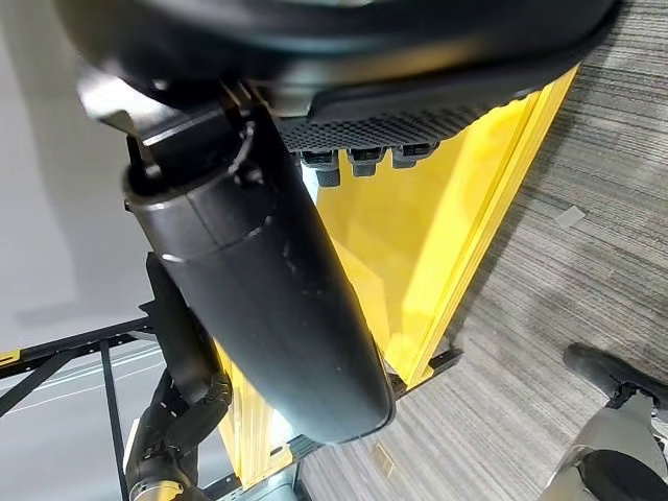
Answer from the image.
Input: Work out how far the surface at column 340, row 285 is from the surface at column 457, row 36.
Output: Roughly 2.4in.
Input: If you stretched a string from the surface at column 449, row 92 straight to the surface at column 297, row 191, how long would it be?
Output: Roughly 1.5in.
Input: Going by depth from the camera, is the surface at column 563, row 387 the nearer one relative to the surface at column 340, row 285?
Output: No.
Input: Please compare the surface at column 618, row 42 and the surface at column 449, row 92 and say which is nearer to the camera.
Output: The surface at column 449, row 92.
